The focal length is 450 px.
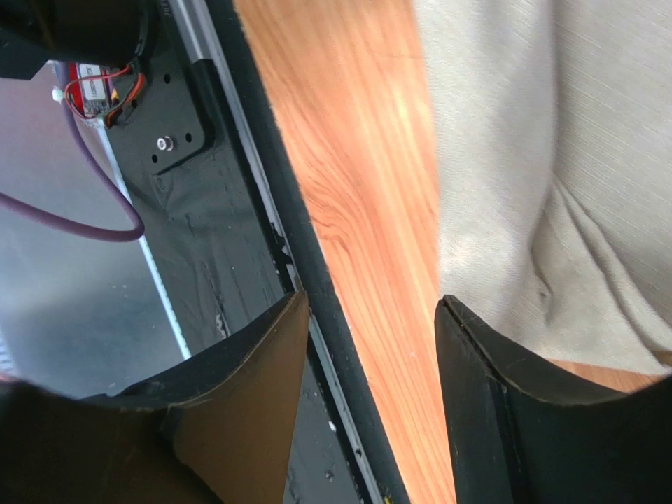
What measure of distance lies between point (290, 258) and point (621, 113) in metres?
0.21

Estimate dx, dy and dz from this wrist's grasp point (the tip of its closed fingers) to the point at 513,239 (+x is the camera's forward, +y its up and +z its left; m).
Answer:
(0.064, 0.023, -0.075)

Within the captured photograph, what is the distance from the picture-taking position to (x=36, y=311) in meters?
0.52

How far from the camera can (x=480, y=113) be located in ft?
0.68

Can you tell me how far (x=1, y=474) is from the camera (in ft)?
0.12

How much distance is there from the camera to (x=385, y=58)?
22.8 cm

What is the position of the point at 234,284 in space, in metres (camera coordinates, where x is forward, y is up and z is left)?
(0.328, -0.023, 0.071)

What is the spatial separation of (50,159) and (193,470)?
0.45 meters

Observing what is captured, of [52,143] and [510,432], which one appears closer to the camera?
[510,432]

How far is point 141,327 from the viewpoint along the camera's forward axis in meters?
0.41

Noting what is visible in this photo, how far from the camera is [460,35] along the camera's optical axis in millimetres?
204

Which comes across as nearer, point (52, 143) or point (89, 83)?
point (89, 83)

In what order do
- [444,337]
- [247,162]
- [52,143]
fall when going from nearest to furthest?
[444,337] < [247,162] < [52,143]

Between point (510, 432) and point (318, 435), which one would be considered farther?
point (318, 435)

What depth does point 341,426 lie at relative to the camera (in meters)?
0.31

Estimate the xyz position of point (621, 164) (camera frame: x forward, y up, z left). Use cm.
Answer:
(18.0, 3.7, -12.0)

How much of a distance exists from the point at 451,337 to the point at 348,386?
0.696 feet

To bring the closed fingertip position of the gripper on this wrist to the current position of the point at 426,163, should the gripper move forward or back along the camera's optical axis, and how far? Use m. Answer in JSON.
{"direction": "forward", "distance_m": 0.079}

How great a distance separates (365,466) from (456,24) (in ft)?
0.93

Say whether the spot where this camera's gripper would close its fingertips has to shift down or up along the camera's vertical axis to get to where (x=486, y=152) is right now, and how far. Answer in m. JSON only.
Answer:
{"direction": "up", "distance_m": 0.064}

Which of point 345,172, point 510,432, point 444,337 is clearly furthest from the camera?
point 345,172

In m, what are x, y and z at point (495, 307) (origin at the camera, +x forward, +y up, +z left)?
(0.224, -0.028, -0.081)

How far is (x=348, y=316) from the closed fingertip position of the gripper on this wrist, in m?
0.14

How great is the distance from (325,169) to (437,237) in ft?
0.26

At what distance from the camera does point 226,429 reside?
72 mm

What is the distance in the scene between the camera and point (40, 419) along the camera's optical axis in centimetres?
3.9

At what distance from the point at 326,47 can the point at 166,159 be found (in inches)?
5.73
